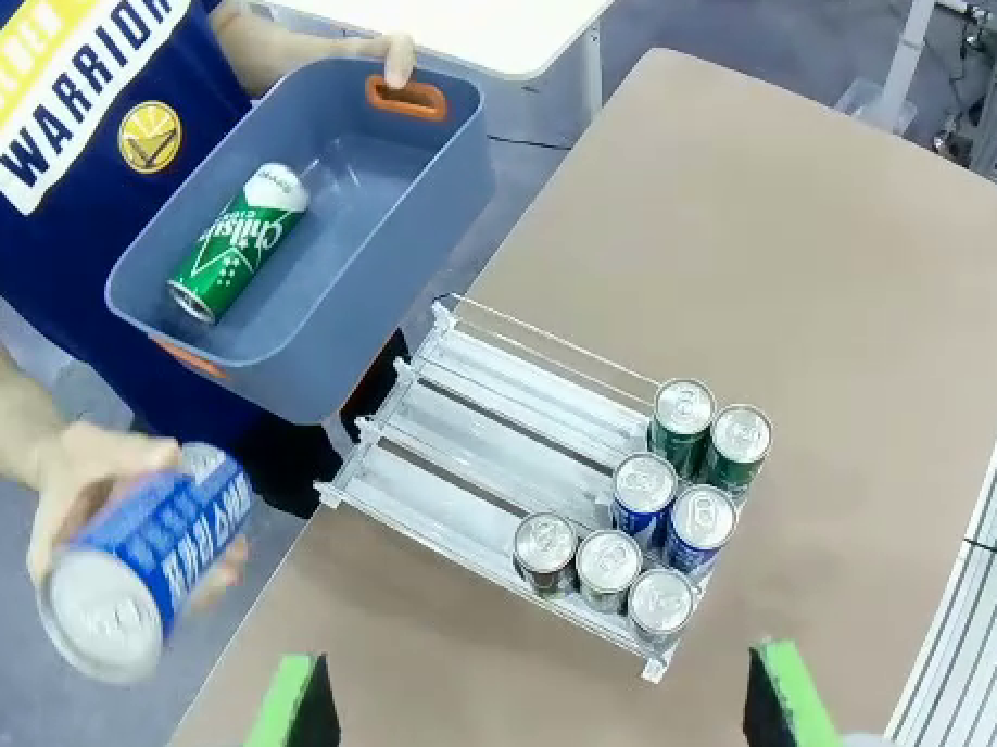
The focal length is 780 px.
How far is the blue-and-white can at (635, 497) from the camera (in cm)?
60.8
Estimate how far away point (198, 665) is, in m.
1.595
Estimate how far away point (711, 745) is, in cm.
65.8
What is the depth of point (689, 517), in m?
0.597
